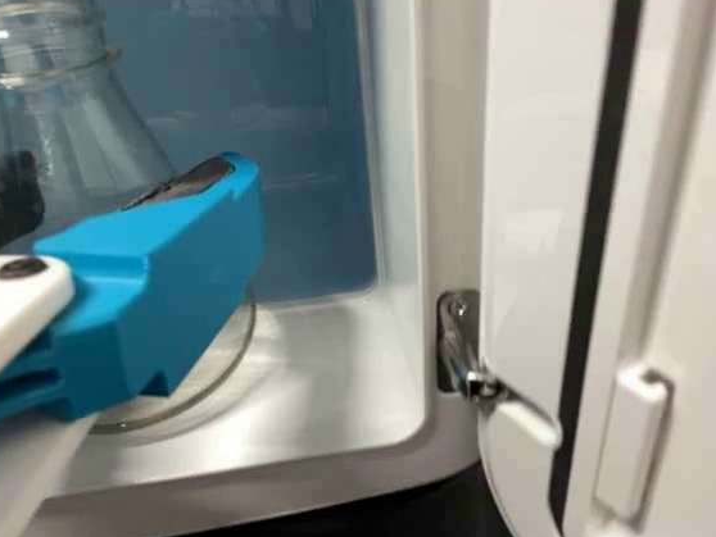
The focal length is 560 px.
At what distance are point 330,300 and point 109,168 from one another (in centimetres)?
10.2

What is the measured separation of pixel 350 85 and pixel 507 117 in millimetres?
109

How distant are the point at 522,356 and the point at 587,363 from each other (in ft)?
0.060

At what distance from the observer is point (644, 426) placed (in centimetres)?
10.3

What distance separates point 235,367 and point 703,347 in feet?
0.495

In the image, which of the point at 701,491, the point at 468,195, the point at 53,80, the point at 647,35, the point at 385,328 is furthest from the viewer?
the point at 385,328

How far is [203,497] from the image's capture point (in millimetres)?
172

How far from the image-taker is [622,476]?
0.112 meters

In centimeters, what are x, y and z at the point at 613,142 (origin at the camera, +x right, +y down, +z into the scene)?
(4.2, -2.1, 9.1)

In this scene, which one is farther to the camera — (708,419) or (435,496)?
(435,496)

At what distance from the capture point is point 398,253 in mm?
173

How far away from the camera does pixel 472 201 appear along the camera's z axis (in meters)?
0.130

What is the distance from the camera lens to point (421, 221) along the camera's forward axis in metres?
0.136

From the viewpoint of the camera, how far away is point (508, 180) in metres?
0.114

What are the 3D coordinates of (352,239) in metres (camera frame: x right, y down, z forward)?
(-0.002, -0.012, 0.232)

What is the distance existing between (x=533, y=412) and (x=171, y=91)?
0.162m

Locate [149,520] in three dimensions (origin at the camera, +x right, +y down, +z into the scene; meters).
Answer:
(-0.063, 0.076, 0.173)

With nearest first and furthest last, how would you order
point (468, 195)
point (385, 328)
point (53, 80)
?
point (468, 195), point (53, 80), point (385, 328)

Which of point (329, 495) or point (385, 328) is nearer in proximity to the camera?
point (329, 495)

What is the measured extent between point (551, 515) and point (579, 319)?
0.187 feet

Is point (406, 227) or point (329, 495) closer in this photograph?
point (406, 227)

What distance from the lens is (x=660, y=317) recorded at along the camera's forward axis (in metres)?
0.098

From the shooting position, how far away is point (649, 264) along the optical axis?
9.4 centimetres
